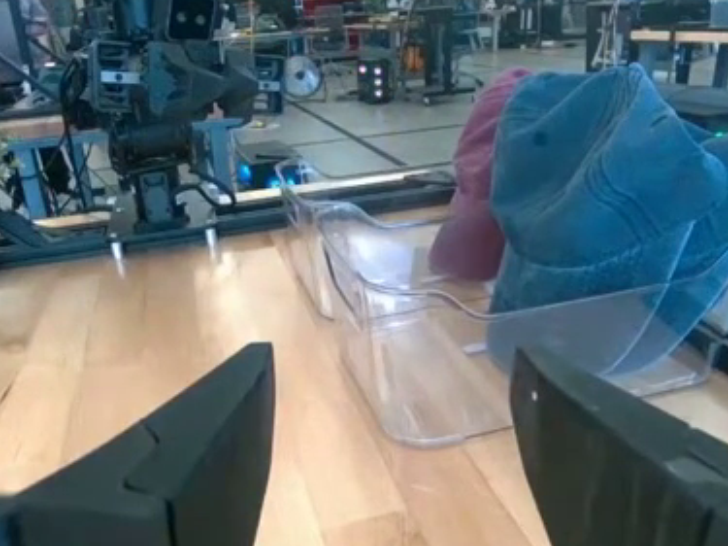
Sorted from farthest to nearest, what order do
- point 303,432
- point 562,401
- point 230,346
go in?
point 230,346 → point 303,432 → point 562,401

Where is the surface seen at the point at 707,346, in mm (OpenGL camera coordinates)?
(225, -49, -421)

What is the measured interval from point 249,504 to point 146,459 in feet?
0.097

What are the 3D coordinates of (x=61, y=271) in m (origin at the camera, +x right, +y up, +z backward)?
(-0.332, 0.002, -0.669)

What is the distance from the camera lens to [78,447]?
38.1 cm

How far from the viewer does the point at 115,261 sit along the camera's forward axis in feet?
2.265

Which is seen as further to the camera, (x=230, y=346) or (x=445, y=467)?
(x=230, y=346)

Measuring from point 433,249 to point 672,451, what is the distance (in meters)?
0.551

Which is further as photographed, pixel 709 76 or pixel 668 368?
pixel 709 76

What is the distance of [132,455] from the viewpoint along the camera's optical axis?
6.6 cm

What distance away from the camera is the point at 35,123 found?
5.866 feet

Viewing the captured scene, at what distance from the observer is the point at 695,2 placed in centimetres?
332.2

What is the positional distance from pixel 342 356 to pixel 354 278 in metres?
0.126

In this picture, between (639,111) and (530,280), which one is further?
(530,280)

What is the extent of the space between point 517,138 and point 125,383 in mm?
328

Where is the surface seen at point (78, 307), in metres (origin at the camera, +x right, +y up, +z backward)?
(-0.271, -0.033, -0.579)

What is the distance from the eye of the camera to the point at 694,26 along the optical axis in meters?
3.289

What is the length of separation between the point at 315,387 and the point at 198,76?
0.293m

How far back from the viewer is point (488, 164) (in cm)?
55.4

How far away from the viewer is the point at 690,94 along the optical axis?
10.960 feet

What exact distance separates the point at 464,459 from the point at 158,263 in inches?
17.40

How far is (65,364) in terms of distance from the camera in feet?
1.570

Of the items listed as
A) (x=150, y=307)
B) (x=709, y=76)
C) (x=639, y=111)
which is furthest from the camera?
(x=709, y=76)
